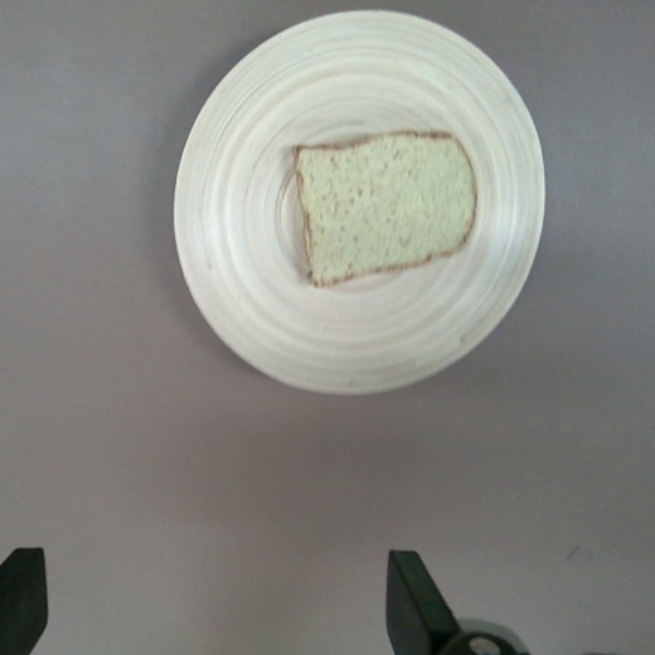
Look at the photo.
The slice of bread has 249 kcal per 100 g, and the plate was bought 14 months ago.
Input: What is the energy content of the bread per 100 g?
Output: The bread has 249 kcal per 100 g.
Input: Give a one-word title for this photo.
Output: Slice
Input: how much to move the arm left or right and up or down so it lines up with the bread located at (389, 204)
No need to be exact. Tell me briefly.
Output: Roughly 5 inches to the right and 7 inches up.
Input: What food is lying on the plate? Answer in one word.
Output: Bread
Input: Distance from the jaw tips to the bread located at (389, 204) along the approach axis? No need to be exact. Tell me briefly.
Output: Something like 13 inches.
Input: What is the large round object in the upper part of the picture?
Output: It is a pale plate with a pattern of rings.
